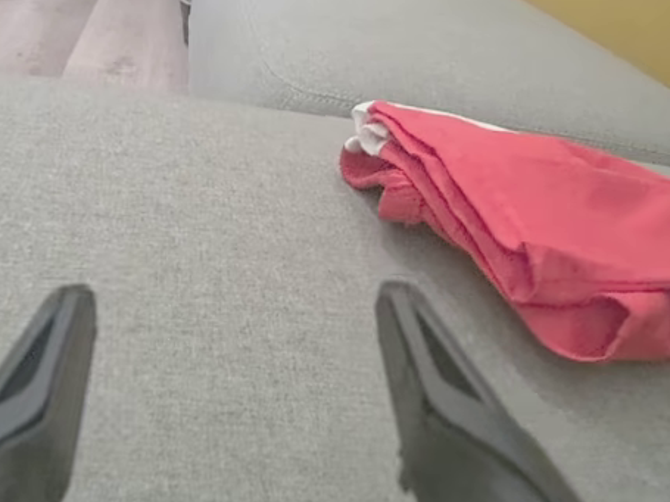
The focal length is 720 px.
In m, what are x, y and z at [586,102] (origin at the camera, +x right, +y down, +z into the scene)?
(0.251, -0.151, 0.769)

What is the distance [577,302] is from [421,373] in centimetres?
18.1

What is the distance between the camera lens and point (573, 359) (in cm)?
28.2

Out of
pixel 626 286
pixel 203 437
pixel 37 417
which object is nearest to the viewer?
pixel 37 417

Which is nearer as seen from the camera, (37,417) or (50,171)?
(37,417)

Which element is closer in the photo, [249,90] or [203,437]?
[203,437]

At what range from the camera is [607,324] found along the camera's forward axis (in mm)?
258

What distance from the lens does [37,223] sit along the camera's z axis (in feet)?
0.89

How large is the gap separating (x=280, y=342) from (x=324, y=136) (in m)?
0.21

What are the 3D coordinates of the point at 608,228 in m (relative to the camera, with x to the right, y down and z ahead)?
(0.103, -0.008, 0.292)

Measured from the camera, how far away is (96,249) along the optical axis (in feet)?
0.87

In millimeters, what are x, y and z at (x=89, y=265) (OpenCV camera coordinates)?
(-90, 6, 255)

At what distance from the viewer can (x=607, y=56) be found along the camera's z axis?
3.276 feet

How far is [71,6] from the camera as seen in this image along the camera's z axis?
6.224ft

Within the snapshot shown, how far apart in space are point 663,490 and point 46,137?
29.4 cm

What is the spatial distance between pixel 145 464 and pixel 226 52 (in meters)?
0.74

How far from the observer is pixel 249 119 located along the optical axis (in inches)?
17.09

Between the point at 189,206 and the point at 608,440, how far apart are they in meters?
0.18

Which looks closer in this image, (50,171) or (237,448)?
(237,448)

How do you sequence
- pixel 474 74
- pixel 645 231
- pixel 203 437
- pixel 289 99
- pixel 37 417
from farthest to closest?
1. pixel 474 74
2. pixel 289 99
3. pixel 645 231
4. pixel 203 437
5. pixel 37 417

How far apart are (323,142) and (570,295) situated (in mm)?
205

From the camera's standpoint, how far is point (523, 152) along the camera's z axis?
12.35 inches

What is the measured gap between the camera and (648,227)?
309 millimetres
